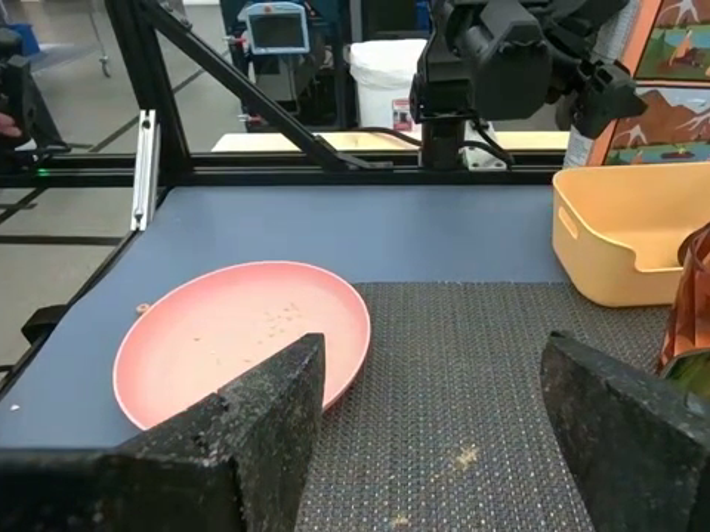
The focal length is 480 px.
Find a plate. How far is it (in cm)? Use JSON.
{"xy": [238, 312], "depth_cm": 42.0}
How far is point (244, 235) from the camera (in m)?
0.538
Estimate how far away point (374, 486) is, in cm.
29.9
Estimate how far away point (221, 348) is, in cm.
39.3
